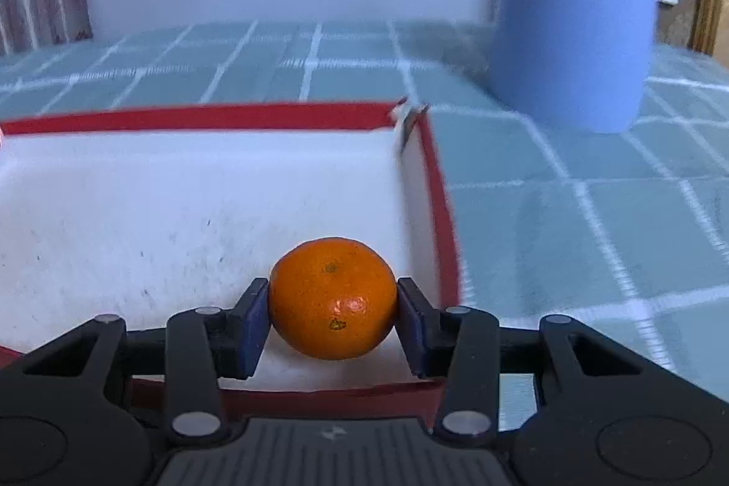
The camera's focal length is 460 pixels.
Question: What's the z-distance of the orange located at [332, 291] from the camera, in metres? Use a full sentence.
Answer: In camera coordinates, the orange located at [332, 291] has a depth of 0.120 m.

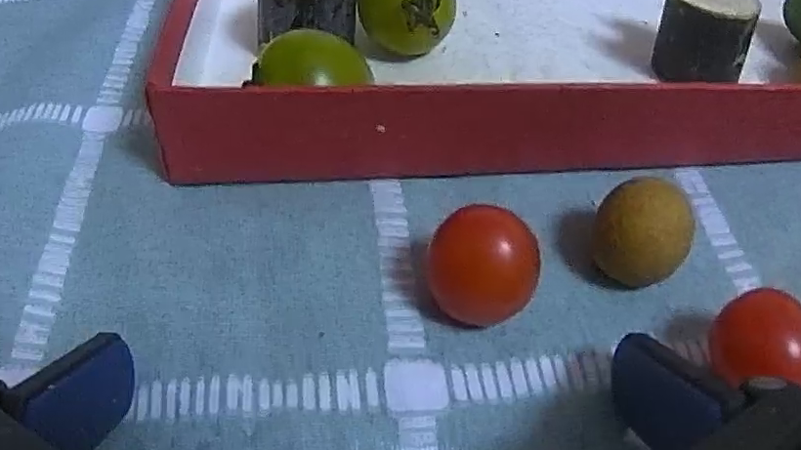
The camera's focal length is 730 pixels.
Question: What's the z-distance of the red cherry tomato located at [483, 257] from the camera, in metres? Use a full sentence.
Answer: In camera coordinates, the red cherry tomato located at [483, 257] has a depth of 0.153 m.

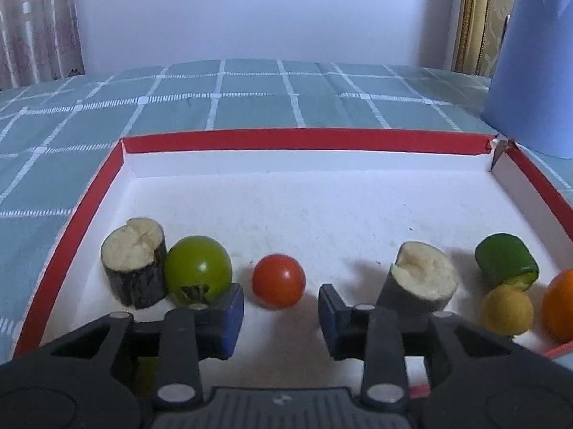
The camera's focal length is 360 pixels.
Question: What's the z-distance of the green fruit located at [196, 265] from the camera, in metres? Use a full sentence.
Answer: In camera coordinates, the green fruit located at [196, 265] has a depth of 0.153 m.

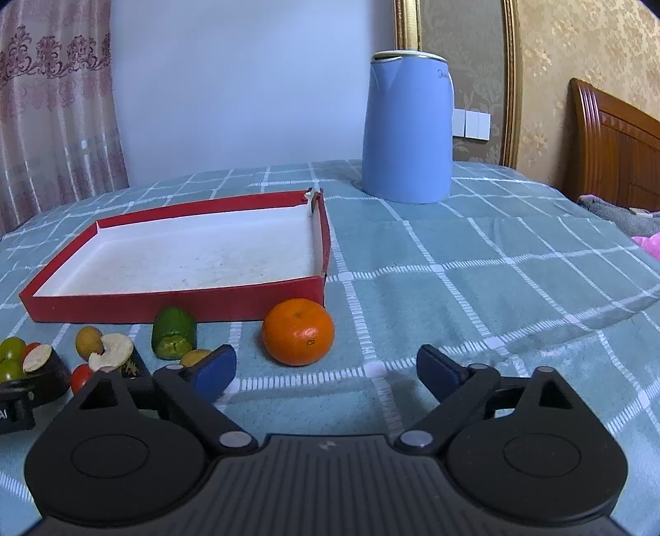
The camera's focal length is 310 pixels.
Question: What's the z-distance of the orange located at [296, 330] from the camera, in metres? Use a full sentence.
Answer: In camera coordinates, the orange located at [296, 330] has a depth of 0.177 m.

